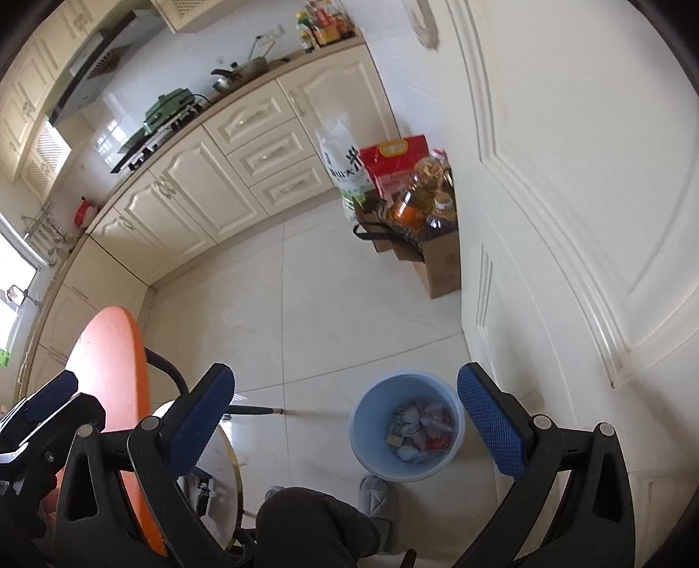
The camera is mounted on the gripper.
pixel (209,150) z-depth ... 113 cm.
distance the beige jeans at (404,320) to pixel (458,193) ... Not found.
